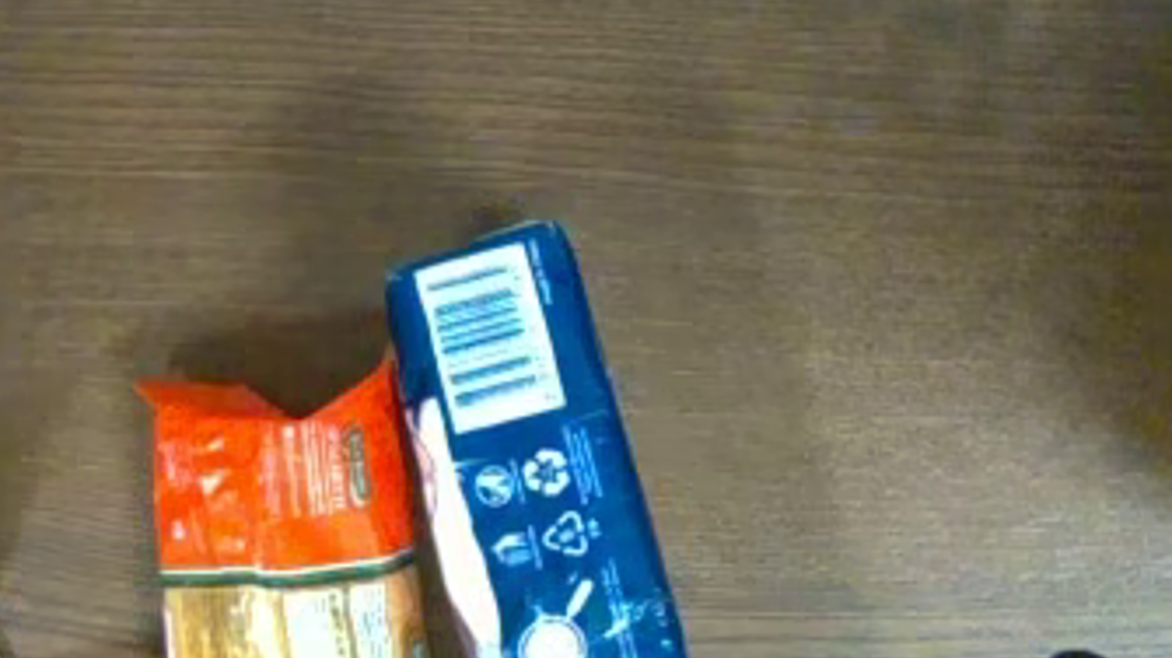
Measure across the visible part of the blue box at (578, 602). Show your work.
Actual size ≈ 5.6 cm
Edges: (465, 635), (663, 579)
Size in pixels = √((663 − 465)² + (635 − 579)²) = 206 px
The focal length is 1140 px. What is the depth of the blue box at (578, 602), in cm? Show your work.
Distance from the camera = focal length × actual size / size in pixels = 1140 × 5.6 / 206 = 31.0 cm
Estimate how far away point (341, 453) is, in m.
0.338
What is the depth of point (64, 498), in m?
0.387
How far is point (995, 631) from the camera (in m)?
0.364
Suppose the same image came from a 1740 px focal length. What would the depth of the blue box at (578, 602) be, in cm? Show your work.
Distance from the camera = focal length × actual size / size in pixels = 1740 × 5.6 / 206 = 47.3 cm
